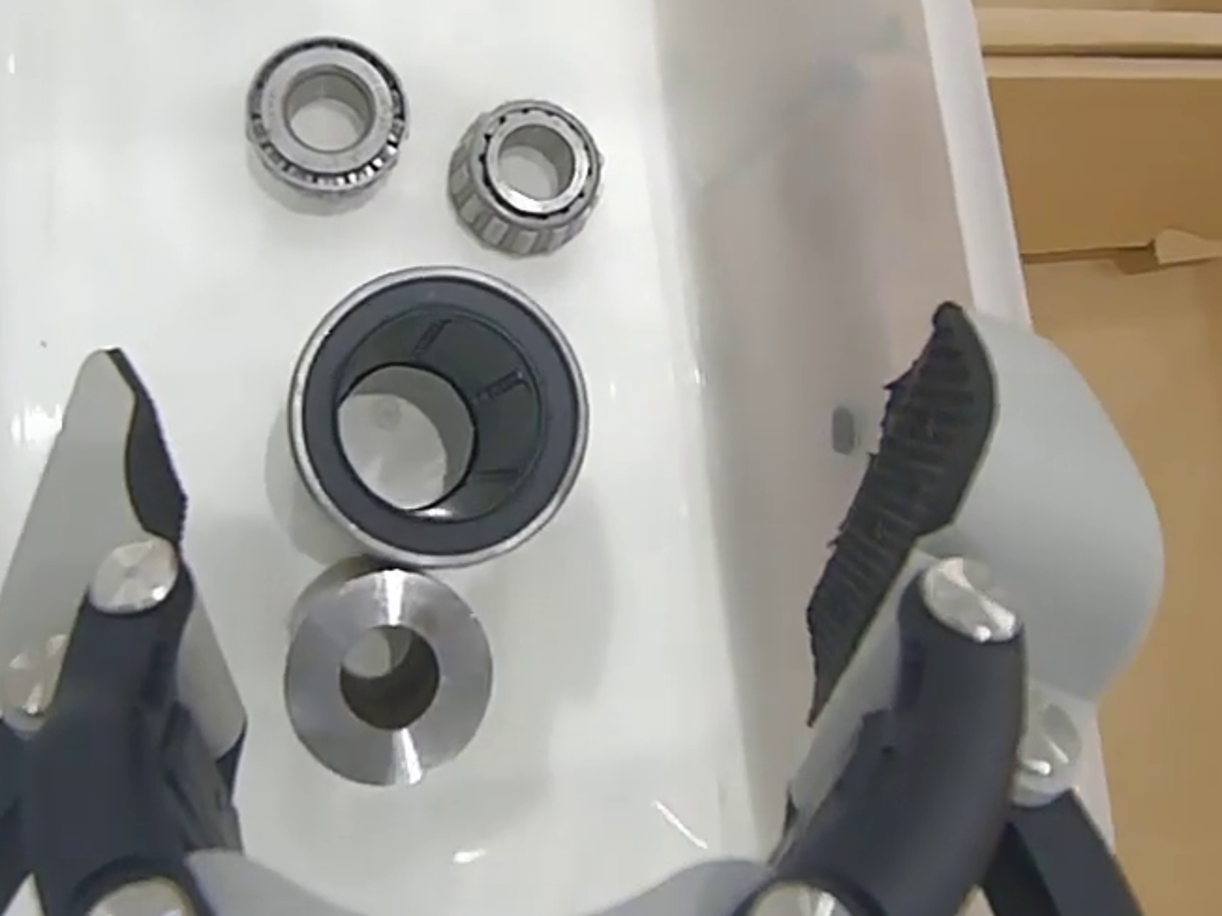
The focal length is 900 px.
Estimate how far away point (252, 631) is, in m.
0.207
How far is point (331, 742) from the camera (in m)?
0.160
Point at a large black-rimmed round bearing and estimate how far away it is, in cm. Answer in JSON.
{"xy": [462, 329], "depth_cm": 16.8}
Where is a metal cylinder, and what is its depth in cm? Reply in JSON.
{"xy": [387, 672], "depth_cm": 16.7}
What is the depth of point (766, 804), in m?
0.217
